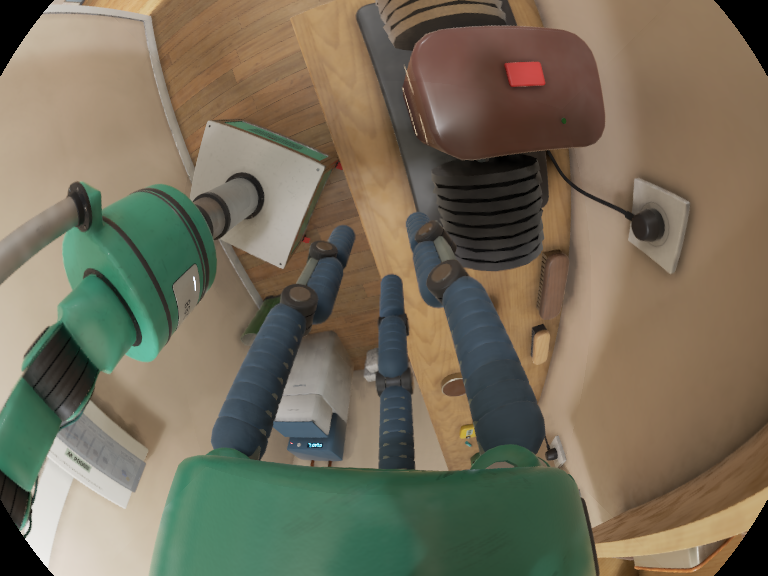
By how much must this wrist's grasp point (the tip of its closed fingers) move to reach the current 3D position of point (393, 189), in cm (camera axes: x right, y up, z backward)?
(1.4, 12.7, -21.0)

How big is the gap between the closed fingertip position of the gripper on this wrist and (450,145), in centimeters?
10.0

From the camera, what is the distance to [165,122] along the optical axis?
853 mm

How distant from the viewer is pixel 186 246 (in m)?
0.43

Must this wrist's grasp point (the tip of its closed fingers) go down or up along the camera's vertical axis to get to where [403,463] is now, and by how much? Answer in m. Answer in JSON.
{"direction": "down", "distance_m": 0.091}

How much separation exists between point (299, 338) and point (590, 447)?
0.64 metres

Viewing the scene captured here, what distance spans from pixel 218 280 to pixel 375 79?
131.7cm

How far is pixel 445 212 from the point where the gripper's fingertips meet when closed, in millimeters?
119

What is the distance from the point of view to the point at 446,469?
115.4 centimetres

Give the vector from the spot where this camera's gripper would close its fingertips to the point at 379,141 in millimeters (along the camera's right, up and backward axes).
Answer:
(-6, 188, -169)

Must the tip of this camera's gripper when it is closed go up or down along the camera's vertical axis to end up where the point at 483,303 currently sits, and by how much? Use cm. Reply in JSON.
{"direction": "down", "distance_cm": 2.4}

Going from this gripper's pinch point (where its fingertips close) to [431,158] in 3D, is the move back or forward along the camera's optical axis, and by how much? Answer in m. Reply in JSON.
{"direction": "forward", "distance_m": 0.163}

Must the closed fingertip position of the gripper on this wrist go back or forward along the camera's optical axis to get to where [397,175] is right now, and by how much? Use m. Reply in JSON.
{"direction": "forward", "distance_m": 0.197}

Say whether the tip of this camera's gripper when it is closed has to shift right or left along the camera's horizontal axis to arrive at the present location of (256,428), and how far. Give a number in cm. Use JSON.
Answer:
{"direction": "left", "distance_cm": 3.3}

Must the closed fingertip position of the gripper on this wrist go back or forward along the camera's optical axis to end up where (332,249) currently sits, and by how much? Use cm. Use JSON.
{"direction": "back", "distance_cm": 3.2}

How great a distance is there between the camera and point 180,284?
41.6 centimetres

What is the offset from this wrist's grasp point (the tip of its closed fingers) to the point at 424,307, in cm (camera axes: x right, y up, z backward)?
(7.7, -5.7, -33.2)

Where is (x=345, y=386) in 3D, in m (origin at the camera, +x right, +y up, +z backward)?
(-0.253, -0.646, -1.640)

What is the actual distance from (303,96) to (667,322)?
137.6 cm

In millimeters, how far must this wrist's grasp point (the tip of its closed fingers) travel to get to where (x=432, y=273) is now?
73
